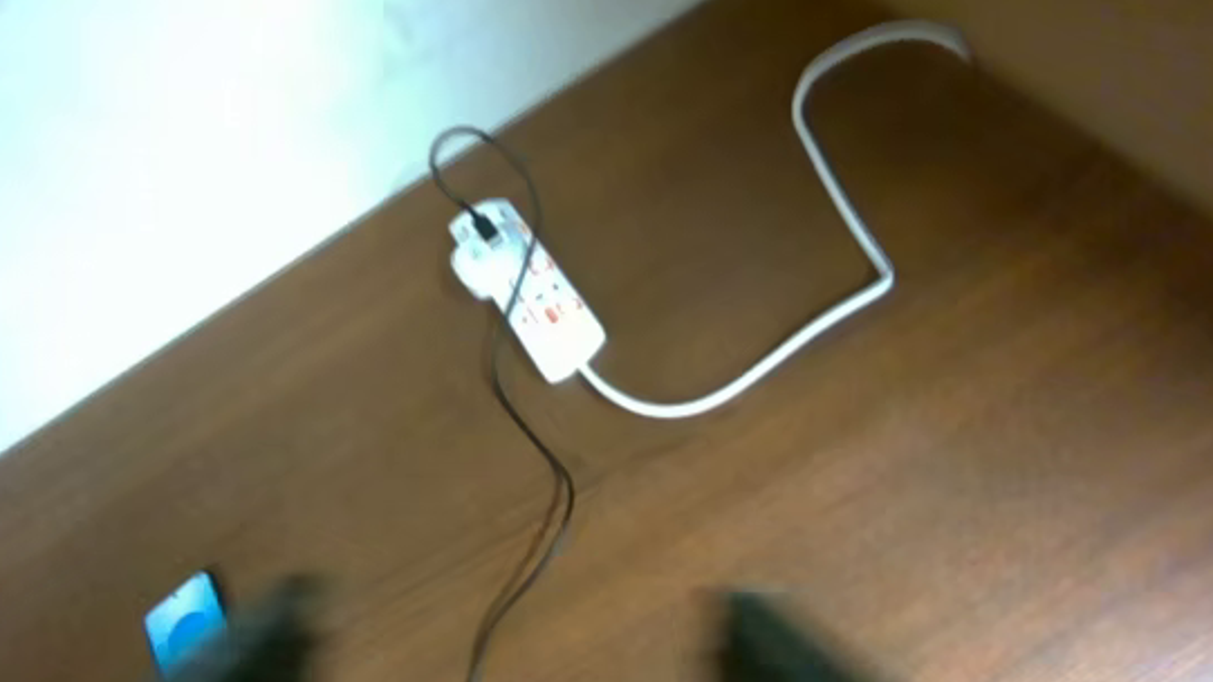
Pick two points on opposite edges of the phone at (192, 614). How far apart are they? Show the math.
Actual size ≈ 7.5 cm
Edges: (151, 649), (216, 594)
Apparent size = √((216 − 151)² + (649 − 594)²) = 85 px
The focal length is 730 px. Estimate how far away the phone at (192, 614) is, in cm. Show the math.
Distance = focal length × actual size / apparent size = 730 × 7.5 / 85 = 64.4 cm
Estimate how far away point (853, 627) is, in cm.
49.0
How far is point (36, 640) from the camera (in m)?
0.688
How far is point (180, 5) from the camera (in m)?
0.575
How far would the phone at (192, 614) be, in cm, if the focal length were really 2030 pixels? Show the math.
Distance = focal length × actual size / apparent size = 2030 × 7.5 / 85 = 179.1 cm
